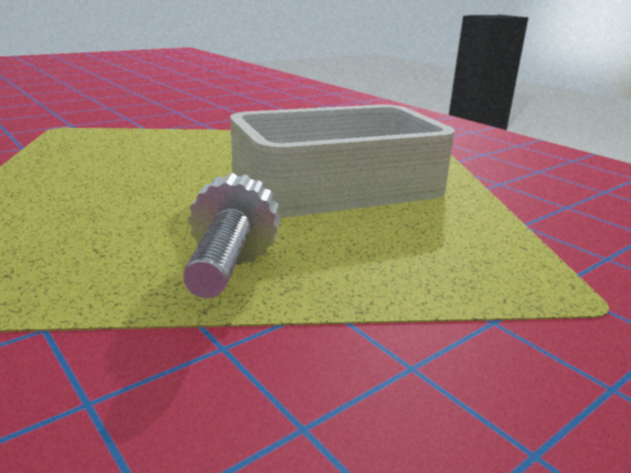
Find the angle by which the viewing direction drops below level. 26°
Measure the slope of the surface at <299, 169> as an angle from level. 90°
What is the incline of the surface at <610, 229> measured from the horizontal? 0°
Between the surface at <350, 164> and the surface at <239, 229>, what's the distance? 11.7 cm
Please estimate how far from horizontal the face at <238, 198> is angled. 90°
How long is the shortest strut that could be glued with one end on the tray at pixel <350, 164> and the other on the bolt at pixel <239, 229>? 5.4 cm
